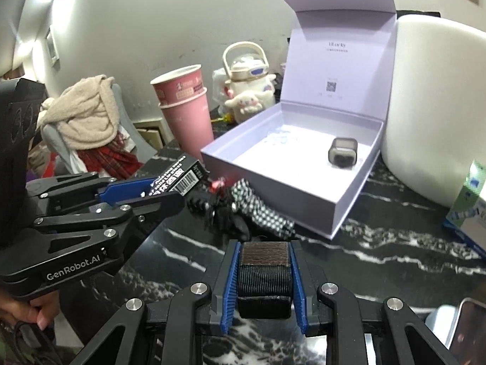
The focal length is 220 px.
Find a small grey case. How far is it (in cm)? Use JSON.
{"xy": [343, 152], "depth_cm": 31.5}
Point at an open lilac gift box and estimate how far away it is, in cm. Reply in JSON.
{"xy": [297, 167], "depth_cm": 35.0}
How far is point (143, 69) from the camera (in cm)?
80.0
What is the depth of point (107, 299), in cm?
20.3
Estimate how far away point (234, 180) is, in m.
0.307
